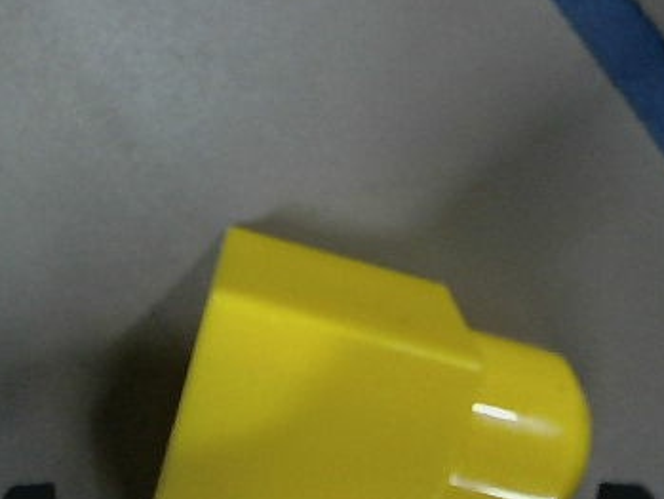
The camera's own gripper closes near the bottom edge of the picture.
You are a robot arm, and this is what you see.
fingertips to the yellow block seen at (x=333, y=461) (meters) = 0.048
